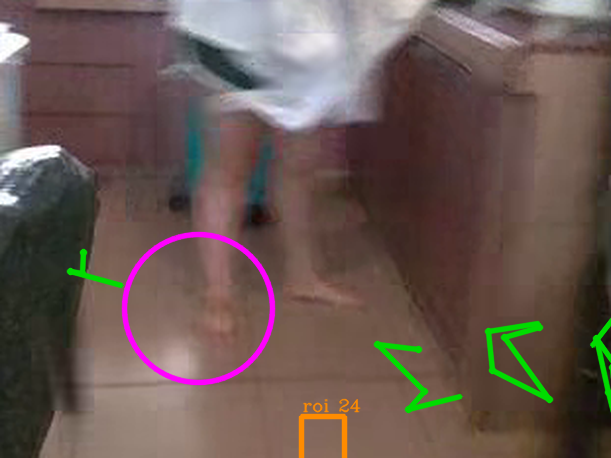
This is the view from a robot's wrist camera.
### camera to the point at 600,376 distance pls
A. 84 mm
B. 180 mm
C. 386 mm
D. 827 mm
D. 827 mm

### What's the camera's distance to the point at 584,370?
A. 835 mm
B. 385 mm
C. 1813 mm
A. 835 mm

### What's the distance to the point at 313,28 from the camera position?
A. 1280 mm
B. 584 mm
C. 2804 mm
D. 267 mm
A. 1280 mm

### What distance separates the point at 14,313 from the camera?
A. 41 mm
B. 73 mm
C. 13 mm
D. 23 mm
B. 73 mm

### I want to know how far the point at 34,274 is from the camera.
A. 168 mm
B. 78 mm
B. 78 mm

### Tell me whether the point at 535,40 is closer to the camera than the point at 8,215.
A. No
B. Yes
A. No

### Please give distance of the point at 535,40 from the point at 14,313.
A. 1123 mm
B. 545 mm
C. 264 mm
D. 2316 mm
A. 1123 mm

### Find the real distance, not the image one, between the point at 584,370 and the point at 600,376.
16 mm

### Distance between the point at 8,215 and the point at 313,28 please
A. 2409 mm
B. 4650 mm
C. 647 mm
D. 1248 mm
D. 1248 mm

